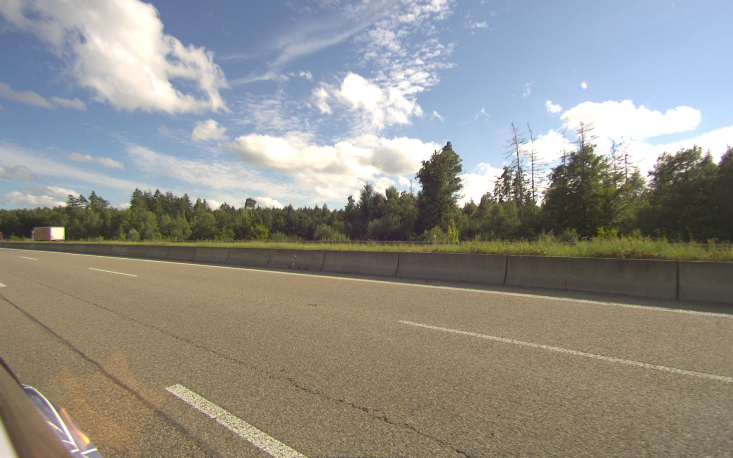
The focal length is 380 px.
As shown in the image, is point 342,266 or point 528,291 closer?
point 528,291

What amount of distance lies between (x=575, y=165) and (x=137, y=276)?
220ft

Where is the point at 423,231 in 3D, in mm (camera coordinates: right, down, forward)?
(12872, 639, 78169)

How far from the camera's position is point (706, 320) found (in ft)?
18.9

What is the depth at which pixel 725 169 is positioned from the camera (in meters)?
58.1

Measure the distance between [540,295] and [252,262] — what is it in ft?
42.3

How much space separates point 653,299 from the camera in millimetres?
7527

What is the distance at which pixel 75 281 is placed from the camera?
514 inches

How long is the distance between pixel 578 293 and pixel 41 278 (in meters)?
17.8

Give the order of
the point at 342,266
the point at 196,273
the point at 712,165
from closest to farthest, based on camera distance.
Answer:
the point at 342,266 < the point at 196,273 < the point at 712,165

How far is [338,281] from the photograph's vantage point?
11.8 metres

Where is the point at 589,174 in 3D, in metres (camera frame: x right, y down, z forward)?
(34.64, -7.78, 57.66)

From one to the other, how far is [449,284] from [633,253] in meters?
4.24

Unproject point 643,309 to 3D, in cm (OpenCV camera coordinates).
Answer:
(498, 140, 672)

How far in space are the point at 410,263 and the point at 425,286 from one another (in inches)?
78.4

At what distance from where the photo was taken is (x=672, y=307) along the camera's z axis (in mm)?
6765

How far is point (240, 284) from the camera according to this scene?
11.3 meters

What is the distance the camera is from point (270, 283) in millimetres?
11247

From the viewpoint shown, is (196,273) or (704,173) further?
(704,173)

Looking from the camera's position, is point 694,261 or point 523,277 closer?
point 694,261

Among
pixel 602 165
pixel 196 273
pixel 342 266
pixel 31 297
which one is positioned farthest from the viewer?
pixel 602 165

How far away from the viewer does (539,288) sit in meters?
9.20

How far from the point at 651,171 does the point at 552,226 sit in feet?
47.6
